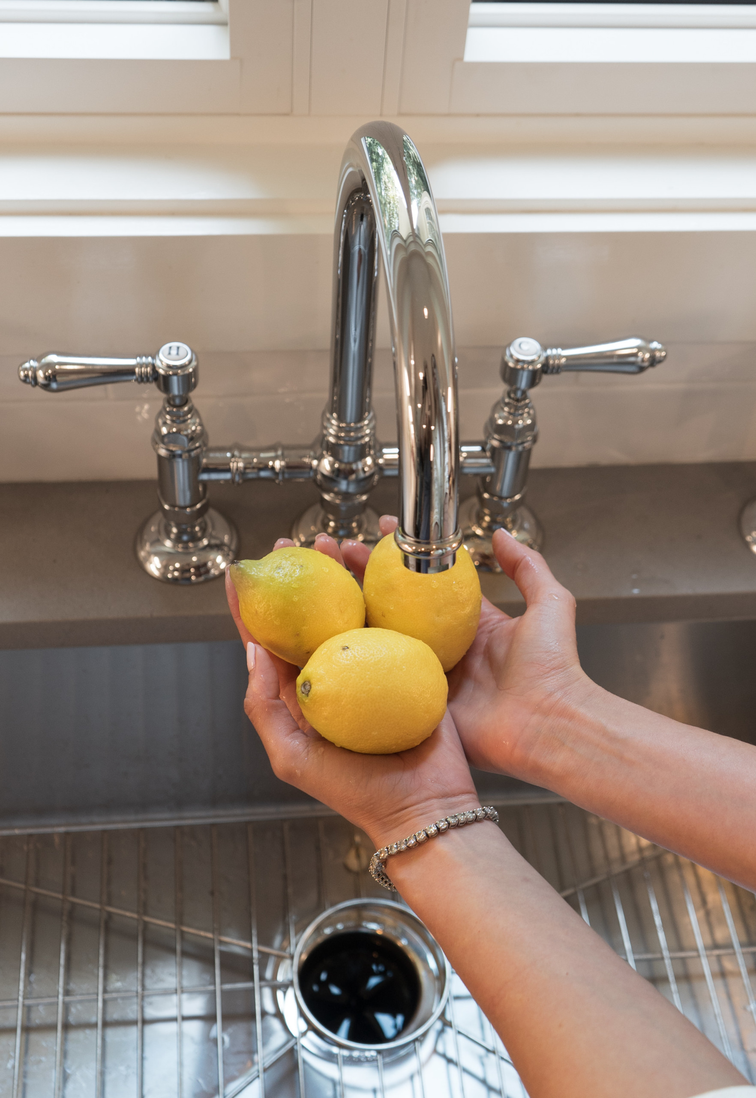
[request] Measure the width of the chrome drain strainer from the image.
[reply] 11.7 centimetres
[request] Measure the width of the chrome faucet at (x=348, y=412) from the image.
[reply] 32.4 centimetres
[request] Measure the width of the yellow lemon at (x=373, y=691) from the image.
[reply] 6.1 centimetres
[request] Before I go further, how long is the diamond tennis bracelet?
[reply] 7.0 centimetres
